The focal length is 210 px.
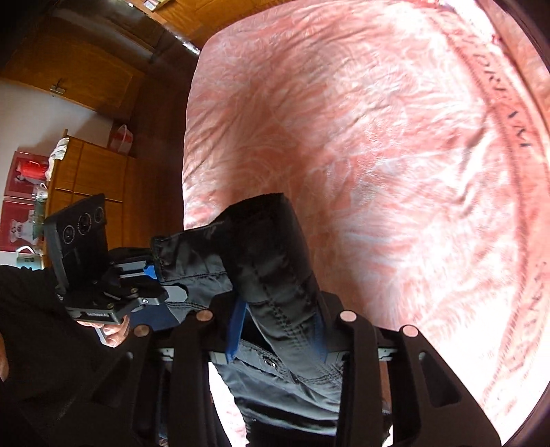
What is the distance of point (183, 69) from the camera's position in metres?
1.386

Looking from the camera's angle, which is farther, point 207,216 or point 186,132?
point 186,132

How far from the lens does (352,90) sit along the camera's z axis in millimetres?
247

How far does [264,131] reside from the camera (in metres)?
0.300

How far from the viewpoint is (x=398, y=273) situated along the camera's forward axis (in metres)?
0.211

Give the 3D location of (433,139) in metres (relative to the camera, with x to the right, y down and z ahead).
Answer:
(0.204, -0.111, 0.200)

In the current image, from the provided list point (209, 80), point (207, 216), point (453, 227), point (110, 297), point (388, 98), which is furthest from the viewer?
point (209, 80)

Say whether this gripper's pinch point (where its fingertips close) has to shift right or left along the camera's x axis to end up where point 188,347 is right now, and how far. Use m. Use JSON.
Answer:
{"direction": "left", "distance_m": 0.032}

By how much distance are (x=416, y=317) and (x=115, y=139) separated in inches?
88.73

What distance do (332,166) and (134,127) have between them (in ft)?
7.044

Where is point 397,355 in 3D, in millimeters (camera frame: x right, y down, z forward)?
(47, 50, 60)

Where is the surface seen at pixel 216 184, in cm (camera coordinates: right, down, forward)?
(-9.6, -6.6, 32.8)

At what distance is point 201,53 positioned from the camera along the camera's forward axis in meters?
0.431

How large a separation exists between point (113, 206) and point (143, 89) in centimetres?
158.1

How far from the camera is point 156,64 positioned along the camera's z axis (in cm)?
171.8

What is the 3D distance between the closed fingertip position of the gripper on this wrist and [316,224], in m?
0.144

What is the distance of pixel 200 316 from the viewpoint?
0.078 m

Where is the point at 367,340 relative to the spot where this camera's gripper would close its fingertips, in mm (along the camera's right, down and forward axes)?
(32, 5, -67)

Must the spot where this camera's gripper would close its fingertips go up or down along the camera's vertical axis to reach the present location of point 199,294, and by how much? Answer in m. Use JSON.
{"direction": "down", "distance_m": 0.022}

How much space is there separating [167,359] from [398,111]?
0.334 meters

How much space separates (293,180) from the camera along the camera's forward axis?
10.84 inches

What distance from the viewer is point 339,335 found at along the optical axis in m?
0.071

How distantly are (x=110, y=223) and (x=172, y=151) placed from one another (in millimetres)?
639

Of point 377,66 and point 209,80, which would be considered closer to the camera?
point 377,66

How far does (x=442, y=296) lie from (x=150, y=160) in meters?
1.759

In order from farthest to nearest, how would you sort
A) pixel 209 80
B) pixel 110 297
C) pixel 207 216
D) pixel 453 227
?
pixel 209 80 → pixel 207 216 → pixel 453 227 → pixel 110 297

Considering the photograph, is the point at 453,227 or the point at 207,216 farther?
the point at 207,216
